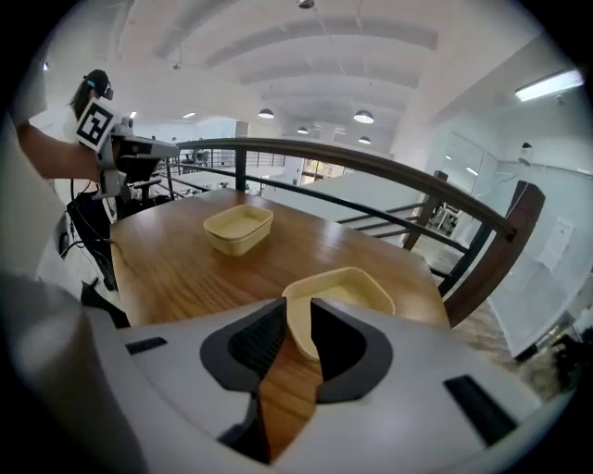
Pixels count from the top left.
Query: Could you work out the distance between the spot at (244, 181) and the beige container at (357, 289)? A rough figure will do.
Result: 89 centimetres
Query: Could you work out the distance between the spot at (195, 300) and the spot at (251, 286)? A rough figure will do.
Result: 10 centimetres
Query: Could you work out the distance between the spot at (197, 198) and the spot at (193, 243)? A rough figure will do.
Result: 35 centimetres
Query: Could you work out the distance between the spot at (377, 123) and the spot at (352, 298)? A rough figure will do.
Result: 654 centimetres
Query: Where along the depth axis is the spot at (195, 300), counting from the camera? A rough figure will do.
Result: 19 centimetres
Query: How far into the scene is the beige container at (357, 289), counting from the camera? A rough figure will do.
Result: 25 centimetres
